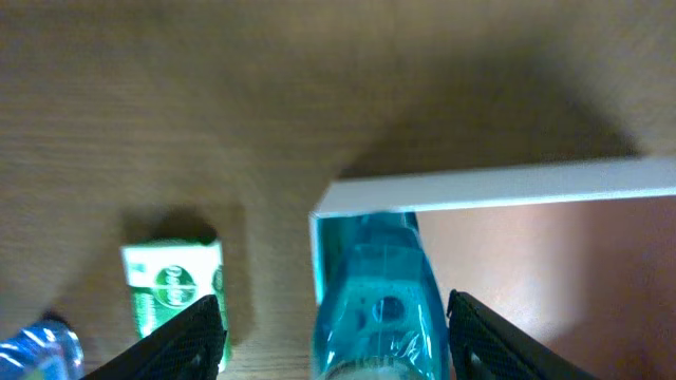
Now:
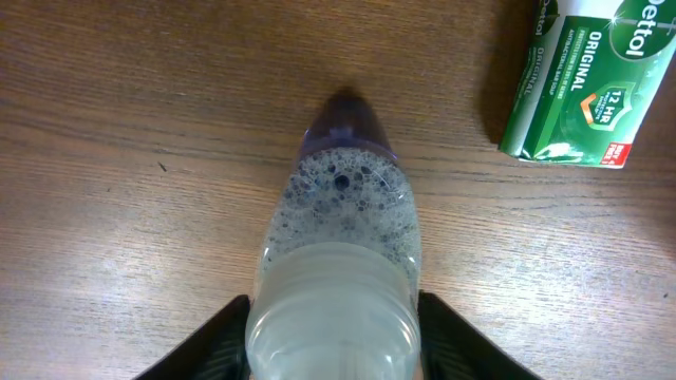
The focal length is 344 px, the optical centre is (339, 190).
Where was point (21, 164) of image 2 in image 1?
out of view
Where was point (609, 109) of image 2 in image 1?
hidden
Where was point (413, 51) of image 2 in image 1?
[88, 295]
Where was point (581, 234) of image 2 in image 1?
out of view
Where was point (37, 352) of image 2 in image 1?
out of view
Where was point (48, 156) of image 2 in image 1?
out of view
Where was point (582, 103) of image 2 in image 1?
hidden
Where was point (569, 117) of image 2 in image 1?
hidden
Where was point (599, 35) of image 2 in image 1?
[151, 296]
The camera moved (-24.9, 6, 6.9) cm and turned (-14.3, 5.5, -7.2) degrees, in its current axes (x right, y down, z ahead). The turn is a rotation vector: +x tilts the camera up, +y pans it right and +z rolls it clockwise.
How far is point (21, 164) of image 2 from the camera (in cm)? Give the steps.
Same point in image 1: out of view, so can't triangulate
Estimated depth ≈ 19.7 cm
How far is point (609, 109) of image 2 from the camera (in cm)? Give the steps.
Same point in image 1: hidden, so can't triangulate
Estimated depth ≈ 15.1 cm
